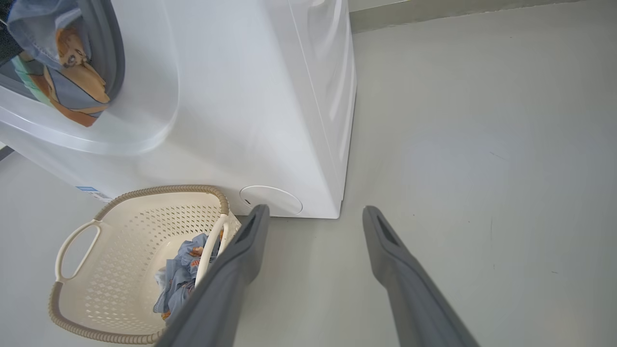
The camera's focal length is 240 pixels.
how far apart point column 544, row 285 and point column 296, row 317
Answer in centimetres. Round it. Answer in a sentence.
distance from point column 544, row 285 to point column 296, row 317 is roughly 34 cm
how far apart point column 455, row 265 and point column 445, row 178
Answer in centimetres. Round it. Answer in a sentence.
distance from point column 455, row 265 to point column 445, row 178 is roughly 15 cm
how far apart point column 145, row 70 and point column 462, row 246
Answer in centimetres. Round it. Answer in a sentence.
distance from point column 145, row 70 to point column 462, row 246 is roughly 47 cm
